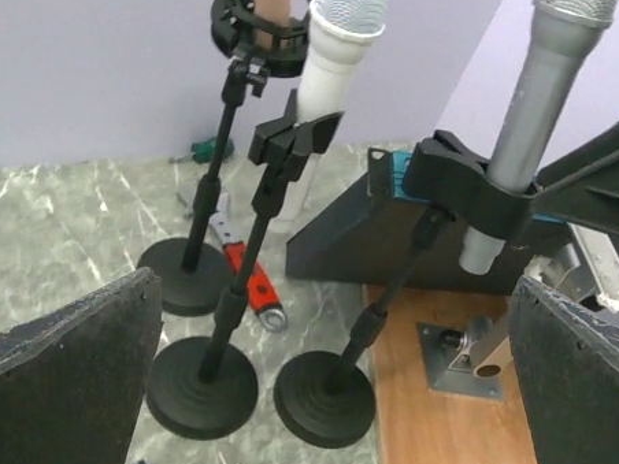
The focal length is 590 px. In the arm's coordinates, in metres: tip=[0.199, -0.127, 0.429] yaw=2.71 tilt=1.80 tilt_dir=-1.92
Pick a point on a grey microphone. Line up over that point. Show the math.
Grey microphone: at (575, 2)
Spot straight below the gripper: below the image
Error right in the image ≈ 0.124 m
Error up in the image ≈ 0.241 m
Image right, in the arm's axes = (cos(yaw), sin(yaw)) = (cos(2.71), sin(2.71)) = (-0.908, 0.418)
Image up, in the arm's axes = (-sin(yaw), cos(yaw)) = (-0.418, -0.908)
Move = error right * image right + error up * image up = 0.124 * (-0.908, 0.418) + 0.241 * (-0.418, -0.908) = (-0.213, -0.167) m
Goal = tip + move = (0.199, -0.127) + (-0.213, -0.167) = (-0.014, -0.294) m
Distance to move = sqrt((-0.213)^2 + (-0.167)^2) = 0.271 m
Lined up to begin with (within 0.02 m)? 0.271 >= 0.02, so no
